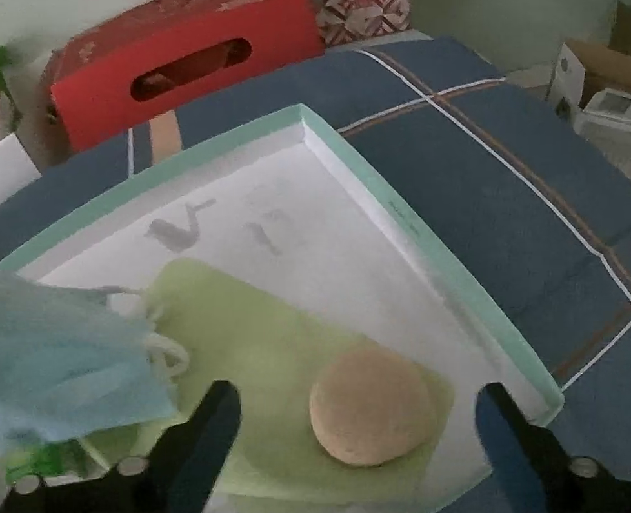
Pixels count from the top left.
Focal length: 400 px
Operator: Does the point at <441, 375> or the point at <342, 193> sit farther from the camera?
Robot: The point at <342, 193>.
Operator: Could you figure out which of the point at <367, 442> and the point at <422, 81> is farther away?
Robot: The point at <422, 81>.
Operator: What distance is the point at <199, 95> from the camera at?
Robot: 17.2 inches.
